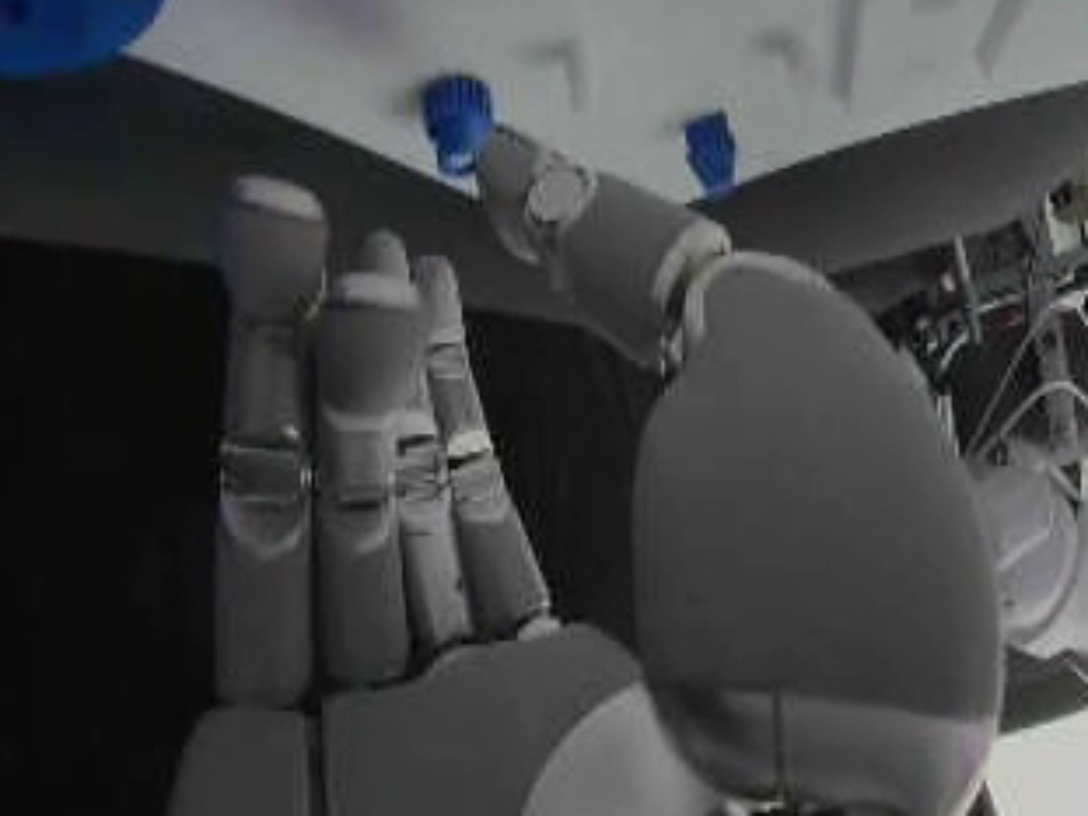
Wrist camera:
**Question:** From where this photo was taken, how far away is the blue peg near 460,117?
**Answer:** 130 millimetres

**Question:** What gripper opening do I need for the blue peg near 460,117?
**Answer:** 22 millimetres

